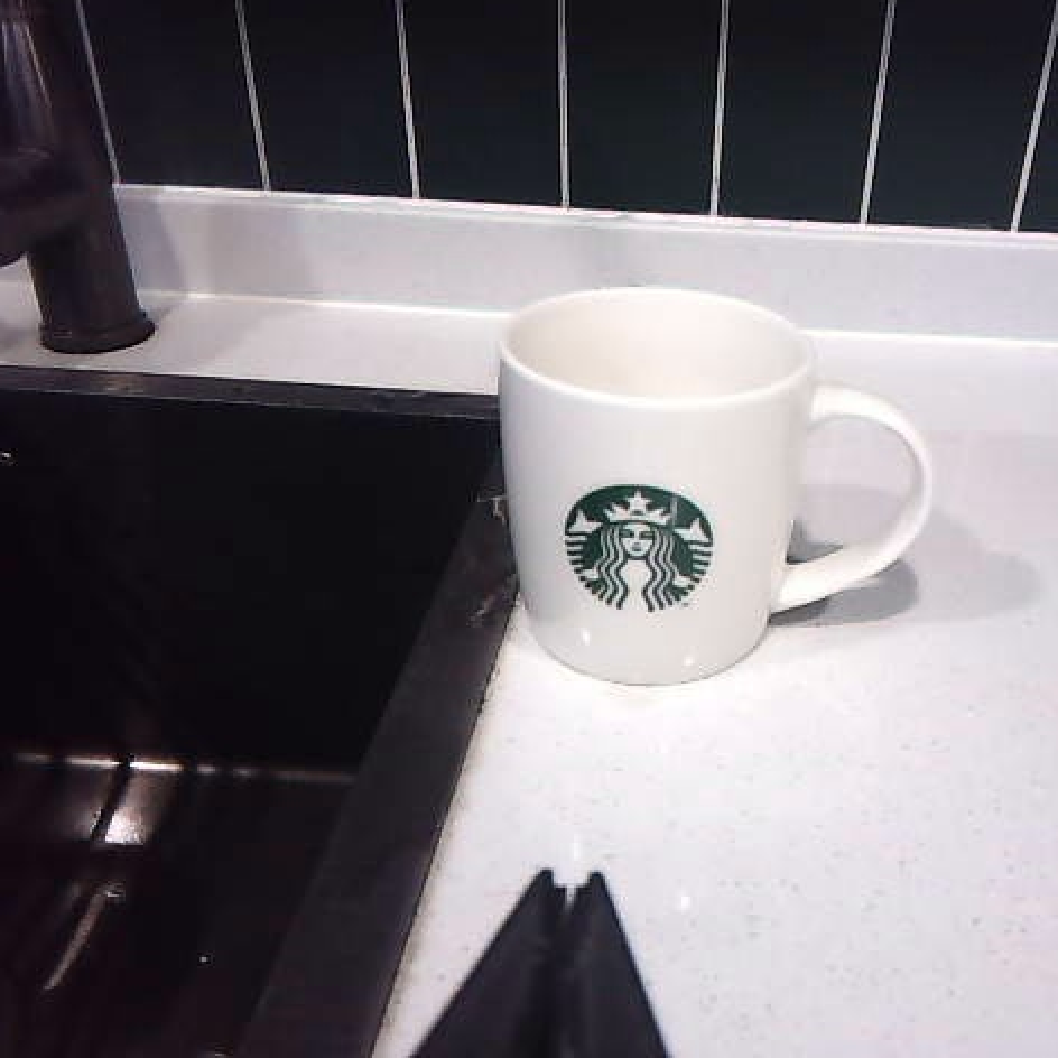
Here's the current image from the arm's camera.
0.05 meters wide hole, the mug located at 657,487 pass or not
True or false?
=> false
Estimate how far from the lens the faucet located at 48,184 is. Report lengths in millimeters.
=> I'd say 437 millimeters.
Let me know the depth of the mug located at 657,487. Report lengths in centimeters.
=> 25.4 centimeters from the camera.
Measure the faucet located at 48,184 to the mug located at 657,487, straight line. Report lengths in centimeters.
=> Roughly 34.8 centimeters in a straight line.
